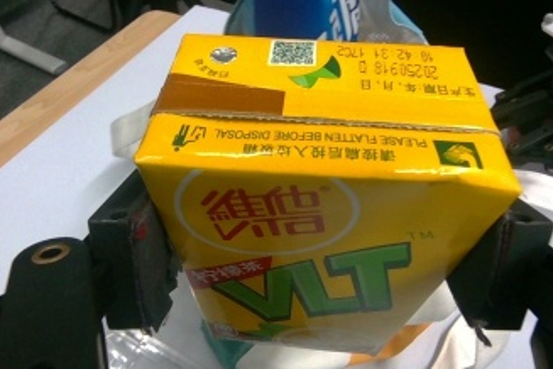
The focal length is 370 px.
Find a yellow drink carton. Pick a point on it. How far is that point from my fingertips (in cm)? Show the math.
Where the fingertips would meet: at (298, 190), depth: about 11.4 cm
Yellow drink carton: at (332, 217), depth: about 7.3 cm
Forward = object depth - fingertip depth = 7.3 - 11.4 = -4.1 cm
Right of the fingertips: about 0.3 cm
Down from the fingertips: about 0.3 cm
Total distance = sqrt(forward^2 + right^2 + down^2) = sqrt((-4.1)^2 + 0.3^2 + 0.3^2) = 4.1 cm
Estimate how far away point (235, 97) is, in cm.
7.6
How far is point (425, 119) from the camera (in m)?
0.072
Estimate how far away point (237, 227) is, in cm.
7.8
